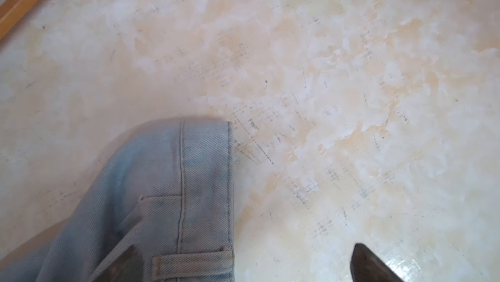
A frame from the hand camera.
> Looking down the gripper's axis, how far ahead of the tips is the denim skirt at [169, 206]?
about 6.2 centimetres
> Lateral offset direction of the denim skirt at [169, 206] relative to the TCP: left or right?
left
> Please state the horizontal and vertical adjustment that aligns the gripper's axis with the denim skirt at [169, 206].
5.6 centimetres to the left, then 3.9 centimetres down
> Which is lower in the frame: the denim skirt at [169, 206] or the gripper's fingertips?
the gripper's fingertips
